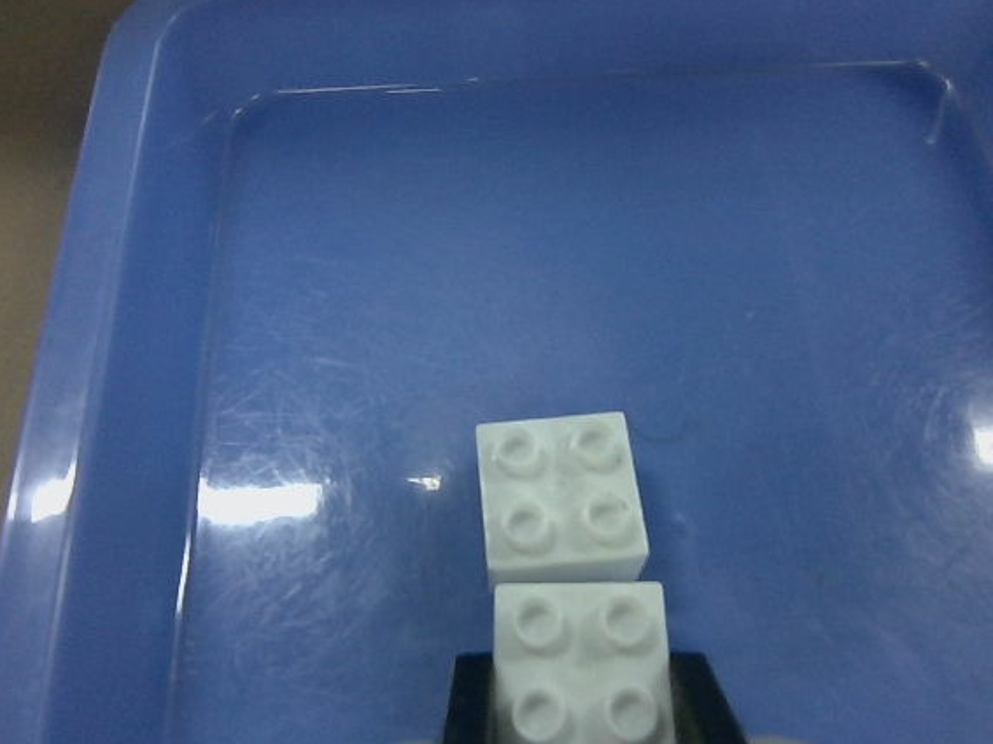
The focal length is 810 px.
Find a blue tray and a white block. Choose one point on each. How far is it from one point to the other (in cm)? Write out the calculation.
Blue tray: pixel (767, 226), depth ≈ 22.4 cm
White block: pixel (580, 648), depth ≈ 14.8 cm
Difference across the image ≈ 11.0 cm
Depth difference = 22.4 - 14.8 = 7.6 cm
Total distance = √(difference across the image² + depth difference²) = √(11.0² + 7.6²) = 13.4 cm
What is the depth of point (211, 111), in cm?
23.1
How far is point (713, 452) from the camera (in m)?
0.19
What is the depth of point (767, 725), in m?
0.16
